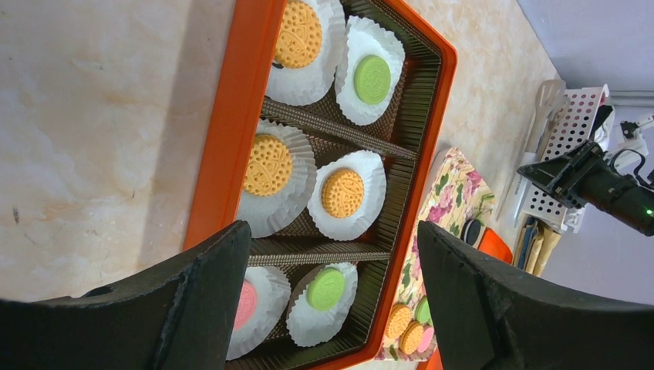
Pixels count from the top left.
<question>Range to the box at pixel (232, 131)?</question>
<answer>20.5 centimeters</answer>
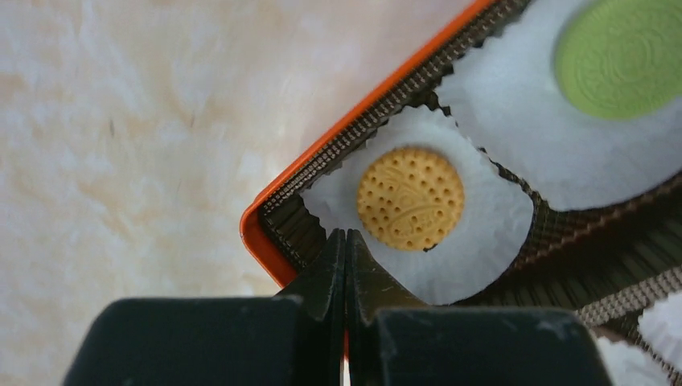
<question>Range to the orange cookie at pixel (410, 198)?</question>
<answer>16.1 centimeters</answer>
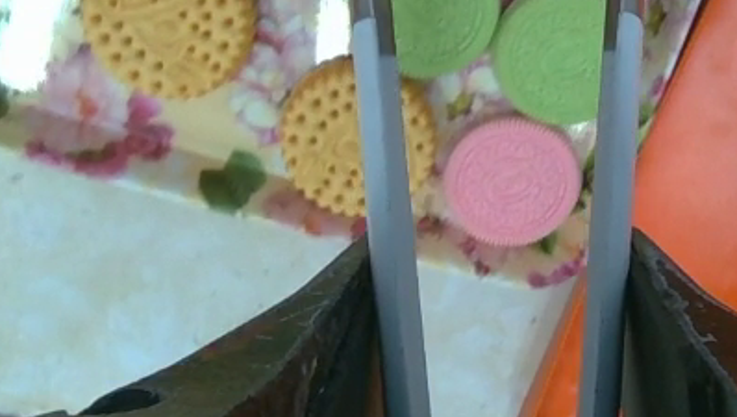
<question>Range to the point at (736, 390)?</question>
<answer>7.2 centimeters</answer>
